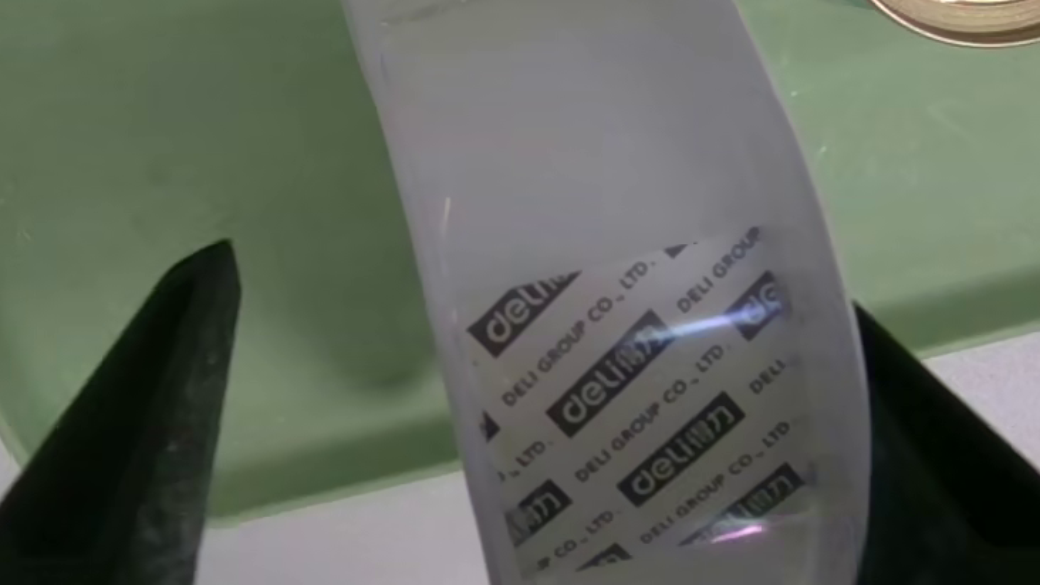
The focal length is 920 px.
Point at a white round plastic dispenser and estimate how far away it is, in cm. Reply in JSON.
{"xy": [638, 305], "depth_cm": 8.1}
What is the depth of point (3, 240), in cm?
17.3
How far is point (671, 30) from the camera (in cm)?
8.3
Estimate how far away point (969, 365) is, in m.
0.20
